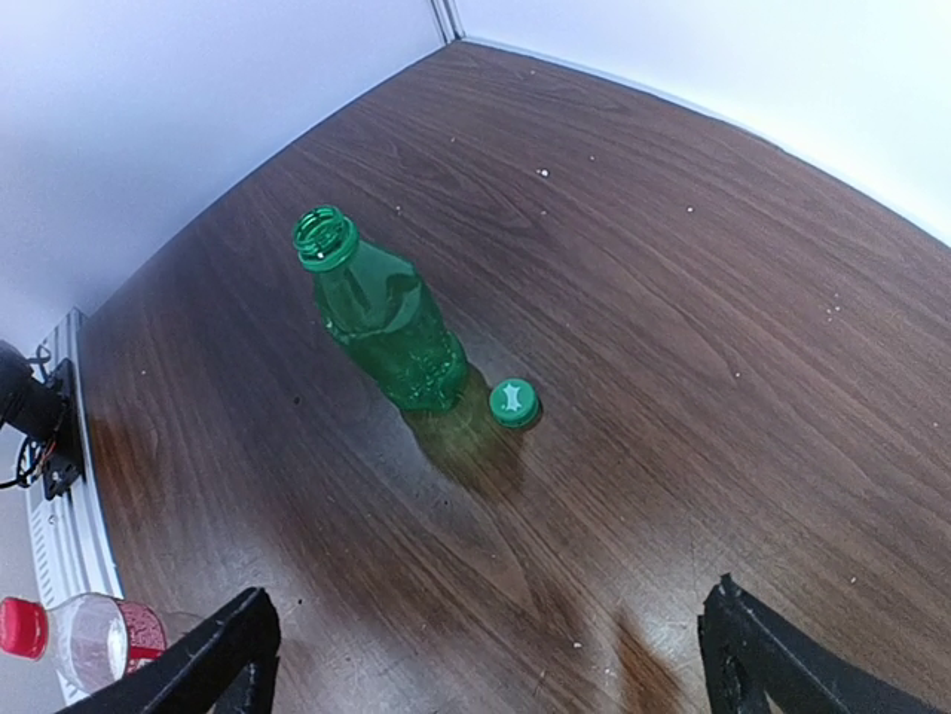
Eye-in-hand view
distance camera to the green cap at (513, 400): 31.3 centimetres
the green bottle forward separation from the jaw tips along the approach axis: 17.5 centimetres
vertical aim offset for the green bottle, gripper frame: up 0.5 centimetres
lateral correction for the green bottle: left
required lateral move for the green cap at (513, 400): right
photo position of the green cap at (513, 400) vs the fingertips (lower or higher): higher
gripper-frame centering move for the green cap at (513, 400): right 1.7 centimetres, then down 6.5 centimetres
